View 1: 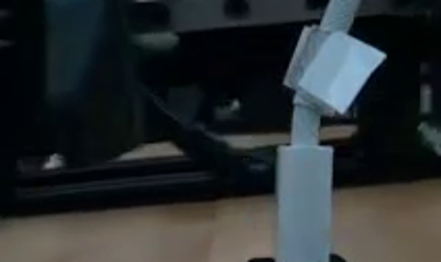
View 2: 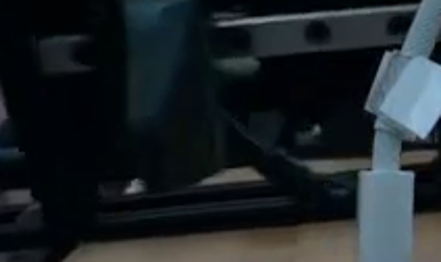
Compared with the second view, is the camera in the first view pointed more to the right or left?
right
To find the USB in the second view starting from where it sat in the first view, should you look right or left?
right
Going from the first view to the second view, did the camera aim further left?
yes
